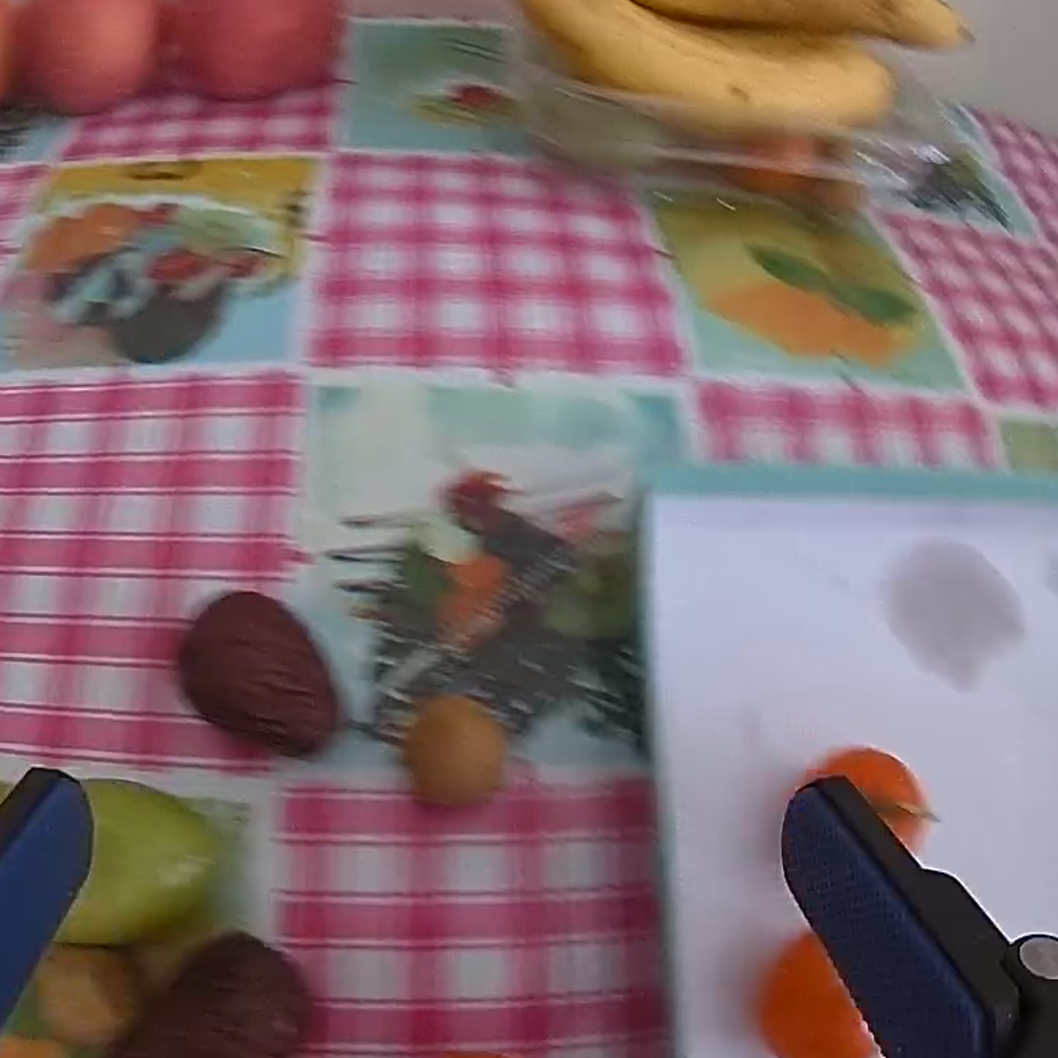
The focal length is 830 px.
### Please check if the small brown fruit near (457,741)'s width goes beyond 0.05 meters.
no

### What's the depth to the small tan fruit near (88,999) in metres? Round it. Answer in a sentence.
The small tan fruit near (88,999) sits about 0.15 meters away.

